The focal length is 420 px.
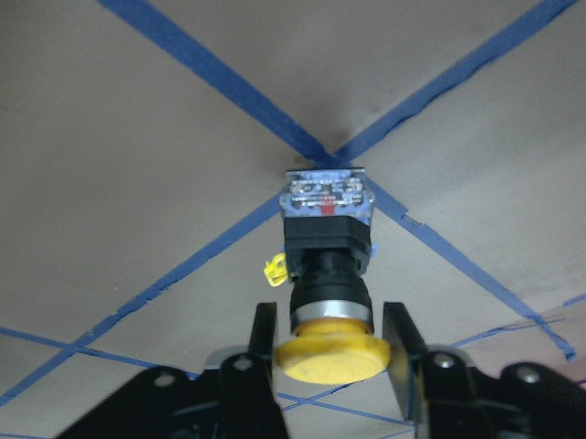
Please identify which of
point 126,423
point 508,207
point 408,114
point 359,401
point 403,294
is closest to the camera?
point 126,423

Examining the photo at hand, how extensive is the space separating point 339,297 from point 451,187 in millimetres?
89

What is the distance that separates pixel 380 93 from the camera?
153 mm

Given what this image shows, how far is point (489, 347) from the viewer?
0.32m

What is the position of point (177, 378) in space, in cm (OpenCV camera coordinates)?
(-2.9, 3.8, 10.2)

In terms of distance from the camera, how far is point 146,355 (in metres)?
0.30

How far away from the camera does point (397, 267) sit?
0.23 m

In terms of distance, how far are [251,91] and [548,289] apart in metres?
0.23

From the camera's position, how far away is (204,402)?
10.1cm

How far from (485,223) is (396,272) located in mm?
53

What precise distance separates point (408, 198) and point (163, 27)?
123 millimetres

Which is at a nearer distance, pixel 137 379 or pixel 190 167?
pixel 137 379

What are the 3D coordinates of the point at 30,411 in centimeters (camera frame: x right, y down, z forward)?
(-23.5, 16.9, 37.5)

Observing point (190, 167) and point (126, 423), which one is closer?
point (126, 423)

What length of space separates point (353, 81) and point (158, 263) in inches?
5.49

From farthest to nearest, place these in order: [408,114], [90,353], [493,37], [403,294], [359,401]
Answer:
1. [359,401]
2. [90,353]
3. [403,294]
4. [408,114]
5. [493,37]

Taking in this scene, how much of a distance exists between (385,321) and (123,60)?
12.2cm

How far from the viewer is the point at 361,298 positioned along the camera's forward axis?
138 mm

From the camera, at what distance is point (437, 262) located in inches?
9.15

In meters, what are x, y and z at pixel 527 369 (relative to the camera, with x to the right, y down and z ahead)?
(0.055, 0.035, 0.101)

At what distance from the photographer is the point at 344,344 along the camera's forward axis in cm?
12.5

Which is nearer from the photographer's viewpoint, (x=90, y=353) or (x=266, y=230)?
(x=266, y=230)

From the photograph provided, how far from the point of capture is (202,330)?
281mm
